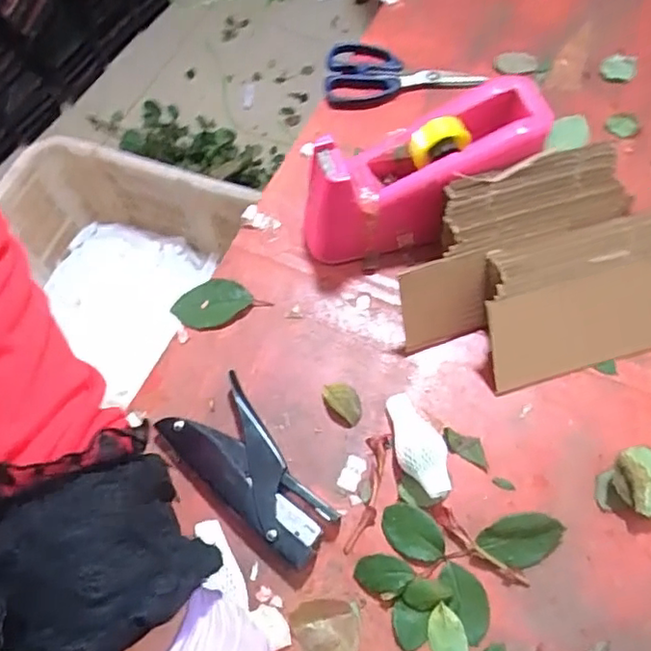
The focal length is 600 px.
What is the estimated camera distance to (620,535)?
0.430 meters

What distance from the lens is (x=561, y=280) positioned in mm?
452

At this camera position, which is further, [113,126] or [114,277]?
[113,126]

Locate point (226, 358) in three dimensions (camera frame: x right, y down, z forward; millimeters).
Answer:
(-83, 28, 503)

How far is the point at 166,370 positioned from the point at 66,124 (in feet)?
4.941

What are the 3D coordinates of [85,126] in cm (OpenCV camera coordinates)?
(-70.1, -58.0, 174.6)

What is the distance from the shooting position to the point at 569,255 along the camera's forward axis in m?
0.458

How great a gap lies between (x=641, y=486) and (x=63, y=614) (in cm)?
37.1

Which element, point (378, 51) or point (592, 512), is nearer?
point (592, 512)

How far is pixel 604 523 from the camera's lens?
0.433 meters

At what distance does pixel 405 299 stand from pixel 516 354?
0.098 meters

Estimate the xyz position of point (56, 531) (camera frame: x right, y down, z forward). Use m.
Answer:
(-0.119, 0.091, 0.265)

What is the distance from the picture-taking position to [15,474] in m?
0.266

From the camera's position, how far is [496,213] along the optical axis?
461mm

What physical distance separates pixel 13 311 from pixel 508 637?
37.3cm

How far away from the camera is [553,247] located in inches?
18.06

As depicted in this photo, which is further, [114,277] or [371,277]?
[114,277]

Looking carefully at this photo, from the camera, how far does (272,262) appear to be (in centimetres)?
54.5

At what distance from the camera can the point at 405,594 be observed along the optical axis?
41.3cm

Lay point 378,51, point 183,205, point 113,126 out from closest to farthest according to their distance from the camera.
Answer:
point 378,51, point 183,205, point 113,126

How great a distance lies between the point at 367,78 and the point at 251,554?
47.4 centimetres

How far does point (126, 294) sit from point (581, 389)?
118.4cm

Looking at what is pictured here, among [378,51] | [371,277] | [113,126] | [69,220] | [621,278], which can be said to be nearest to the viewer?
[621,278]
